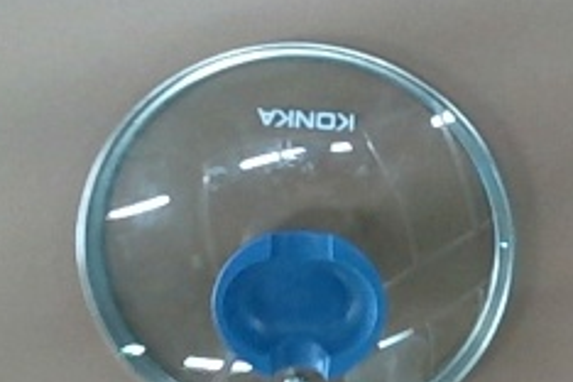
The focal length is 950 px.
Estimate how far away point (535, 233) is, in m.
0.392
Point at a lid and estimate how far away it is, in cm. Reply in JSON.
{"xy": [297, 246], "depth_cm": 33.3}
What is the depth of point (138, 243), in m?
0.378
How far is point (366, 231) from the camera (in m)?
0.384
